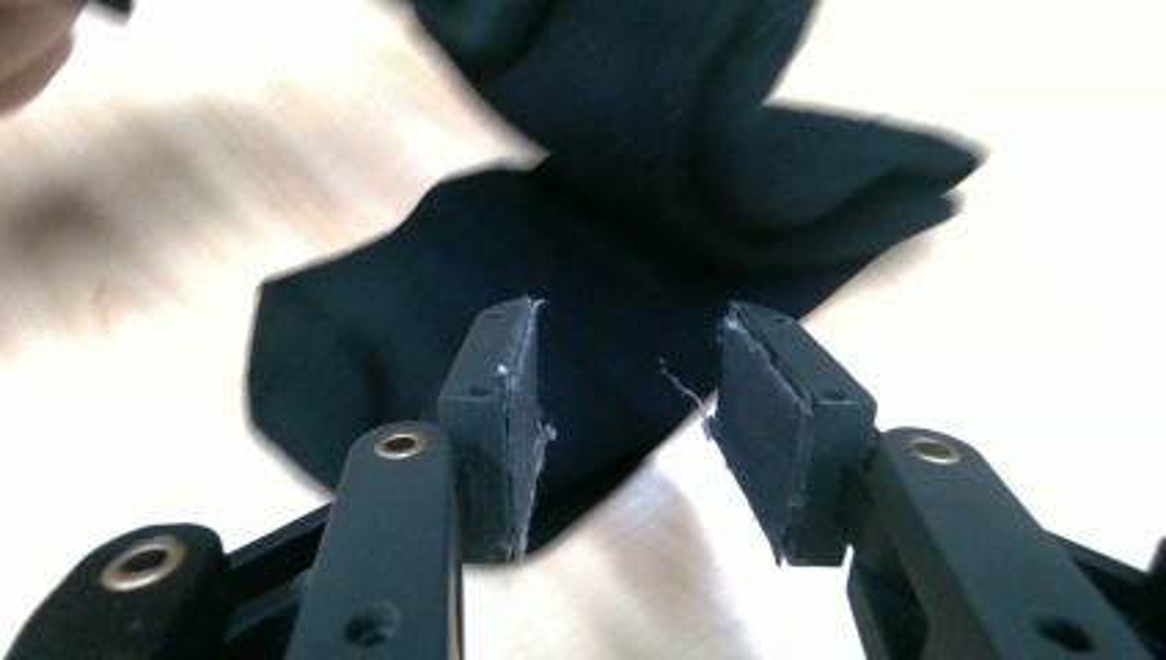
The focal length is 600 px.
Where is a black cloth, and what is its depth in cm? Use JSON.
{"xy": [702, 199], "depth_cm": 13.3}
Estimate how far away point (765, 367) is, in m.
0.07
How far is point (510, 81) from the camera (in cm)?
12.2
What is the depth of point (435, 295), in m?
0.15
